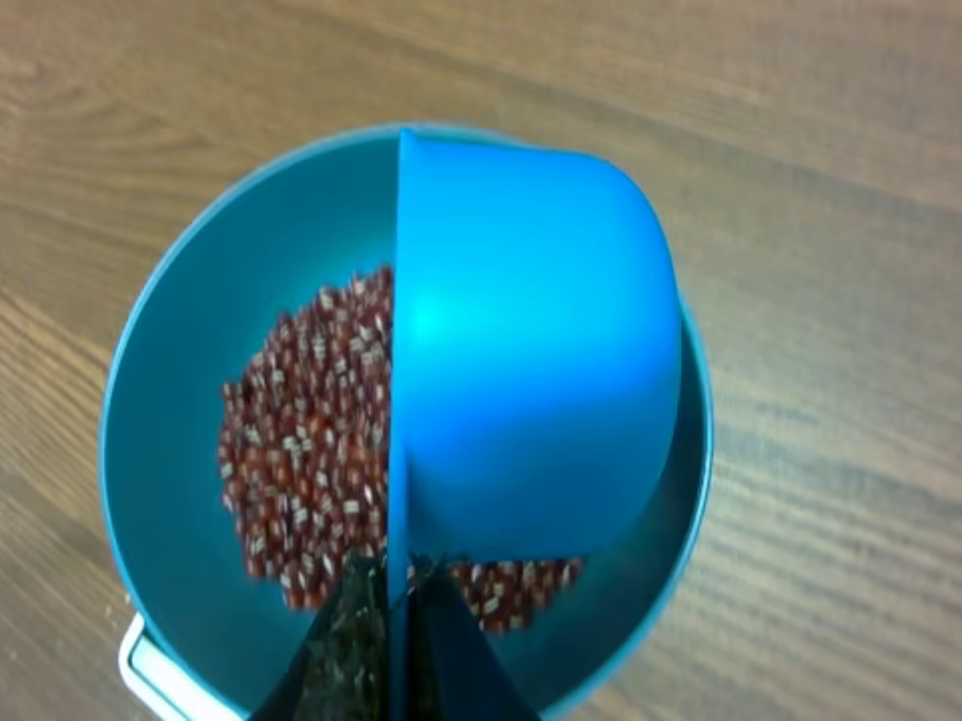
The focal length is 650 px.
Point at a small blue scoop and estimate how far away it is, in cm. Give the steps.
Position in the image: (534, 377)
Edge pixels: (392, 344), (681, 353)
Apparent span = sqrt((681 - 392)**2 + (353 - 344)**2) = 289 px
Actual span ~ 4.4 cm
Depth = focal length * actual span / apparent span = 650 * 4.4 / 289 = 9.9 cm
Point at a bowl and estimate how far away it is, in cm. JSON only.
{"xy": [293, 229], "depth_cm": 21.9}
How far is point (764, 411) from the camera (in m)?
0.244
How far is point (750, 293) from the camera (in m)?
0.256
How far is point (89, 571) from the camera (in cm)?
29.2
